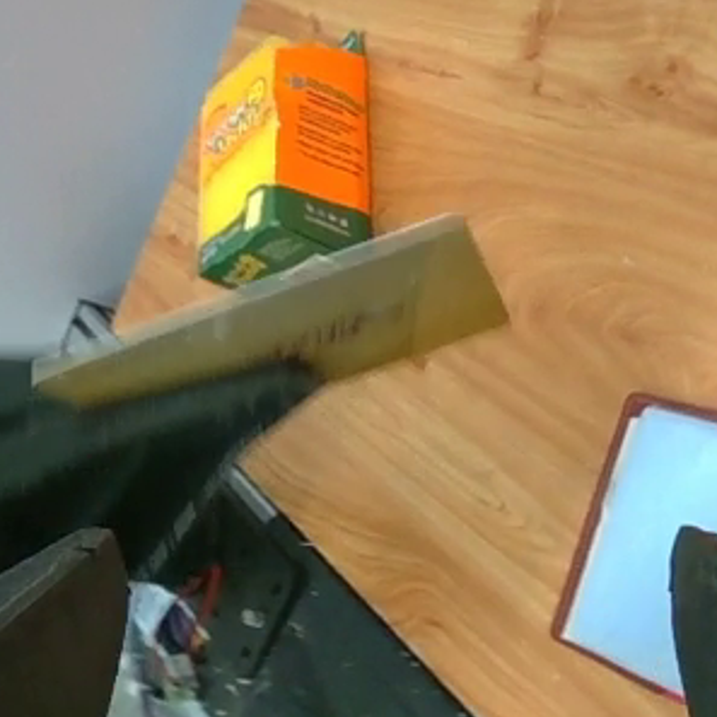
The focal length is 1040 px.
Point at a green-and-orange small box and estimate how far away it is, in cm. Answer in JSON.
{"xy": [288, 107], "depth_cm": 55.0}
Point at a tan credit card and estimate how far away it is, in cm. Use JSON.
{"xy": [387, 300], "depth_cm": 19.4}
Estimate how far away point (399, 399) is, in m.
0.52
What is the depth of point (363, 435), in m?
0.54
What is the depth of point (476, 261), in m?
0.19
